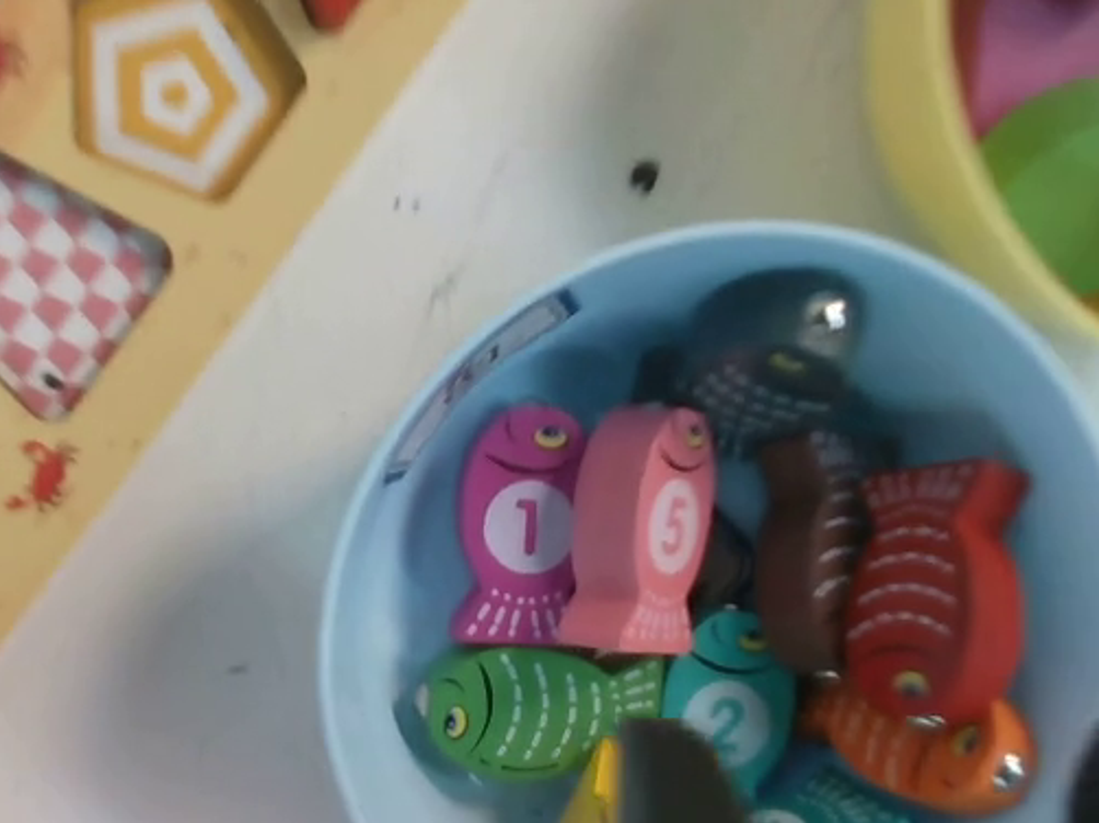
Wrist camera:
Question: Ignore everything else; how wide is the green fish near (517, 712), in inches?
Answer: 0.8 in

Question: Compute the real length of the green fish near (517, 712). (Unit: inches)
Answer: 1.5 in

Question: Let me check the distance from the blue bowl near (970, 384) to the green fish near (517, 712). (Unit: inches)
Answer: 3.2 in

